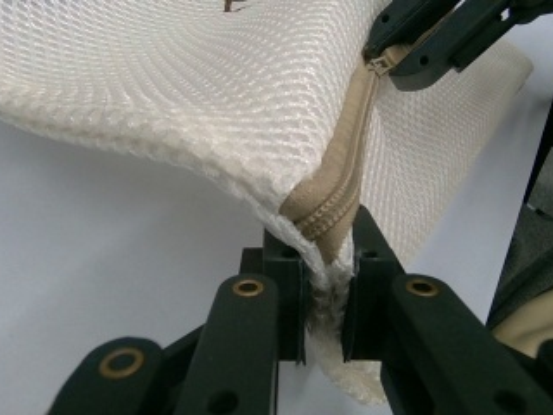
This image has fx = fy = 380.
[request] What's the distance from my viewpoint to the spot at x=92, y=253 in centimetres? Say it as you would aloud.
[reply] Twelve centimetres
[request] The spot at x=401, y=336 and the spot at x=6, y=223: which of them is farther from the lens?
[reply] The spot at x=6, y=223
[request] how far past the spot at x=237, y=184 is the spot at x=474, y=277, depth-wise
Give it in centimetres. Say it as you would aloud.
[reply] Nine centimetres
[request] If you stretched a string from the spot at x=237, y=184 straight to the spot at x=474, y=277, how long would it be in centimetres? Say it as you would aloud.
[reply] Fourteen centimetres
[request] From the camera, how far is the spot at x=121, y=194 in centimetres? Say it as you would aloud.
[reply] Thirteen centimetres
